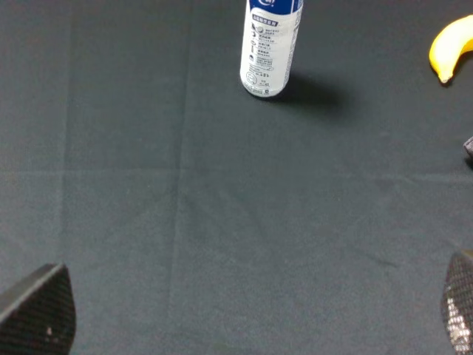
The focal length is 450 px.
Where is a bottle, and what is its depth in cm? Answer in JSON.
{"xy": [271, 20], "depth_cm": 37.7}
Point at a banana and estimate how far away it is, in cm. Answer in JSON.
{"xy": [454, 41], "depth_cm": 48.1}
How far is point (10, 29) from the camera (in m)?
0.48
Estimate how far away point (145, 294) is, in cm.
34.1
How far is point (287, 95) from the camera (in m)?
0.46
